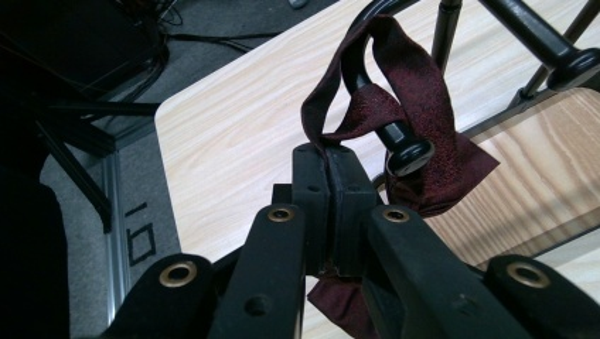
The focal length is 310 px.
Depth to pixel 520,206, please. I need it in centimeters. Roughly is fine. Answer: Its depth is about 22 centimeters.
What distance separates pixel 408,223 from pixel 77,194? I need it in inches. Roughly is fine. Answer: My estimate is 57 inches.
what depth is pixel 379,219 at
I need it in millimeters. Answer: Depth: 75 millimeters.
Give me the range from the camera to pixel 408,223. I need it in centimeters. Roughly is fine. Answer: 7 centimeters, roughly.
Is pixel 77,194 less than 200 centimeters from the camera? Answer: yes
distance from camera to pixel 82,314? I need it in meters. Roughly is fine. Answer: I'd estimate 1.01 meters.
